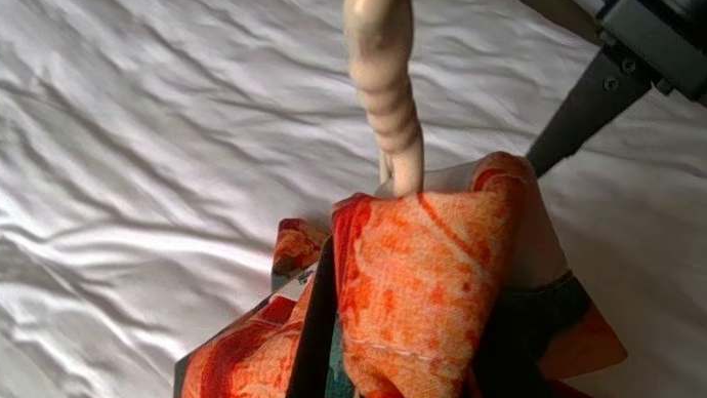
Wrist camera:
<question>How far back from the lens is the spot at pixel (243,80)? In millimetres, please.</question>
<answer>Somewhere near 680 millimetres.</answer>
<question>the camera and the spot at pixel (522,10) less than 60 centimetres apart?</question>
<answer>No.</answer>
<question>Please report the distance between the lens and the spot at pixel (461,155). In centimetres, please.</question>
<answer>About 62.9 centimetres.</answer>
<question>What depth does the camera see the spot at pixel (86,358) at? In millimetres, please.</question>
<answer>That's 504 millimetres.</answer>
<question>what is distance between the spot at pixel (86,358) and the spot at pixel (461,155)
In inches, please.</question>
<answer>14.6 inches</answer>
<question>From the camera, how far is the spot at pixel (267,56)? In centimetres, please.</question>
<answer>The spot at pixel (267,56) sits about 69.6 centimetres away.</answer>
